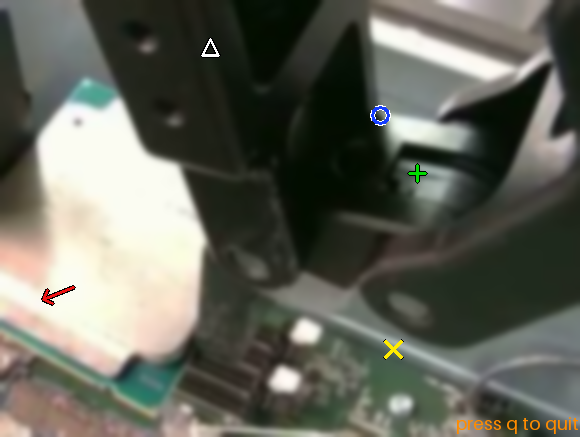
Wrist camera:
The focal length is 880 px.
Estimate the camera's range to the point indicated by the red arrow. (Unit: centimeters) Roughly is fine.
14
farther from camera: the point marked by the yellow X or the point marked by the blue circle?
point marked by the yellow X
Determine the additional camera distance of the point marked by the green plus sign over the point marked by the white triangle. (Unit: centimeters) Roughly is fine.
3
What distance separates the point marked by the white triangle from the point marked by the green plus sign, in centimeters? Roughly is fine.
4
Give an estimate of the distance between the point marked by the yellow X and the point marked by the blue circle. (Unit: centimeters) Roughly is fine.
23
